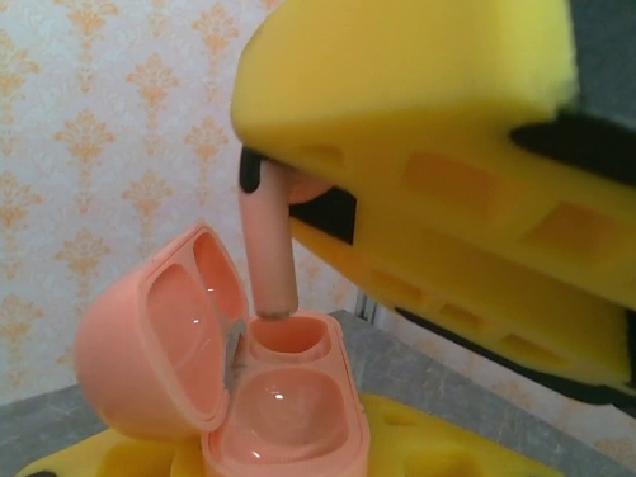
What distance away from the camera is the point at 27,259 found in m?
0.48

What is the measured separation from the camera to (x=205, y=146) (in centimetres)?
58.7

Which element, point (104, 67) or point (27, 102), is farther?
point (104, 67)

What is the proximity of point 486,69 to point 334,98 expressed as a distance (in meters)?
0.02

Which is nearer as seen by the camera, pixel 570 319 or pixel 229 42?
pixel 570 319

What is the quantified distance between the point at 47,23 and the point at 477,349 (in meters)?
0.49

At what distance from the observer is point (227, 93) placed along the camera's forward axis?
58.6 cm

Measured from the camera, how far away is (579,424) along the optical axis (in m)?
0.67

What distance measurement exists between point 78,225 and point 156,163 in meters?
0.11

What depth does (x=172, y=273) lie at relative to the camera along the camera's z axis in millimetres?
72

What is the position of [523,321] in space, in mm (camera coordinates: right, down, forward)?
(30, 12, 75)

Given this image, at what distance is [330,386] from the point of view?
0.07 m

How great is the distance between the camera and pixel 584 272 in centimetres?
5.1

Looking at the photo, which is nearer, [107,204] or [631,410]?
[631,410]

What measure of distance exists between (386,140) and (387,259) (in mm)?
34

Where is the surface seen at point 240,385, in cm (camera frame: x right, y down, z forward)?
(-1.1, 2.1, 7.0)

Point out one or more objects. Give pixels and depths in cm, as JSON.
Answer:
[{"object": "open coral-pink charging case", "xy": [278, 433], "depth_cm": 6.3}, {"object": "coral-pink earbud", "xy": [268, 249], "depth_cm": 6.5}]

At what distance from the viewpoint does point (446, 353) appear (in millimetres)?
804
